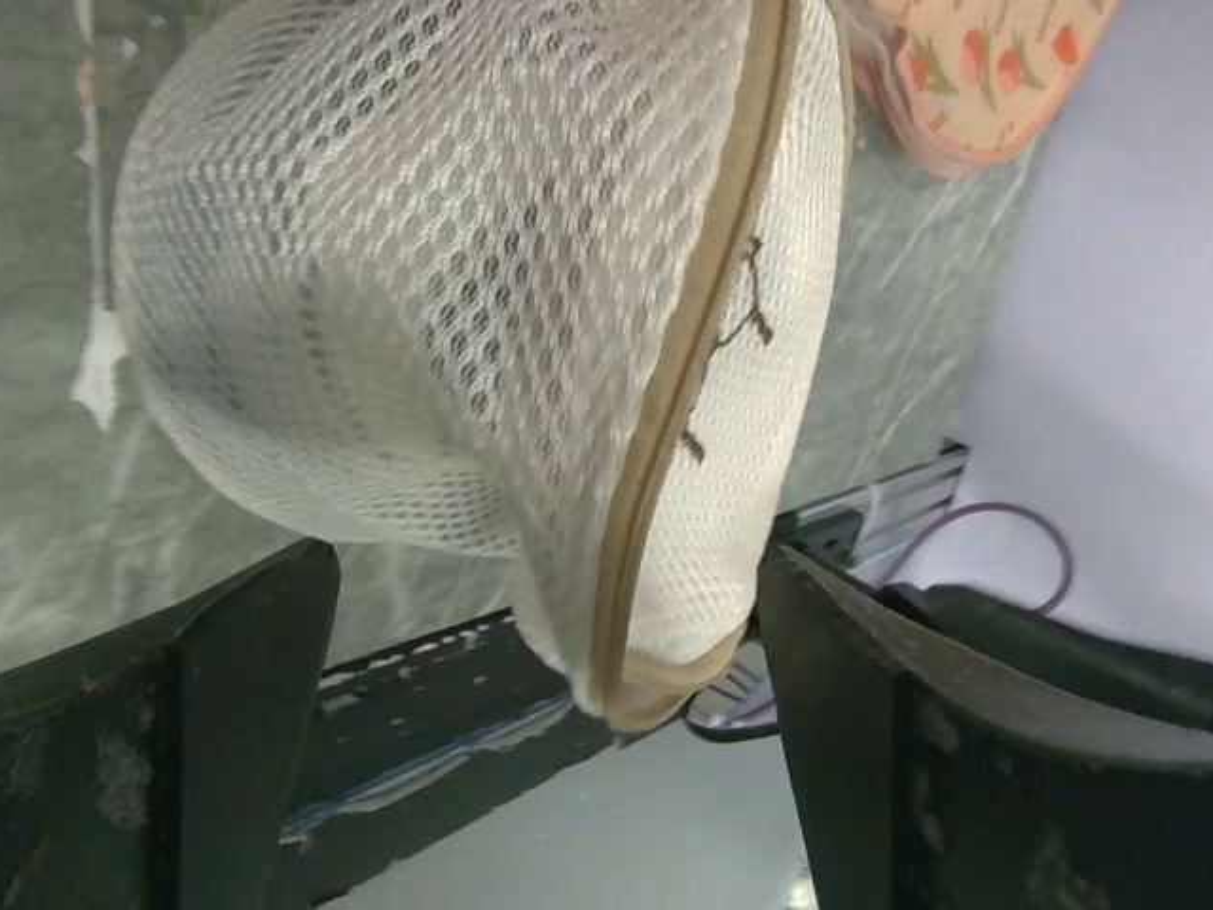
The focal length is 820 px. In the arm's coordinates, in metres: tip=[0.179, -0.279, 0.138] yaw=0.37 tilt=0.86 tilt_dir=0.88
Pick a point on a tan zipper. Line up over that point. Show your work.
Tan zipper: at (728, 228)
Where the gripper would land: (234, 364)
Gap right in the picture ≈ 0.010 m
Gap up in the picture ≈ 0.063 m
Picture right, in the arm's axes = (cos(yaw), sin(yaw)) = (cos(0.37), sin(0.37)) = (0.932, 0.362)
Picture up, in the arm's axes = (-sin(yaw), cos(yaw)) = (-0.362, 0.932)
Move = gap right × picture right + gap up × picture up = 0.010 × (0.932, 0.362) + 0.063 × (-0.362, 0.932) = (-0.013, 0.062) m
Target = tip + move = (0.179, -0.279) + (-0.013, 0.062) = (0.166, -0.217) m
Distance to move = √((-0.013)² + 0.062²) = 0.063 m
Already lined up (within 0.02 m)? 0.063 ≥ 0.02, so no
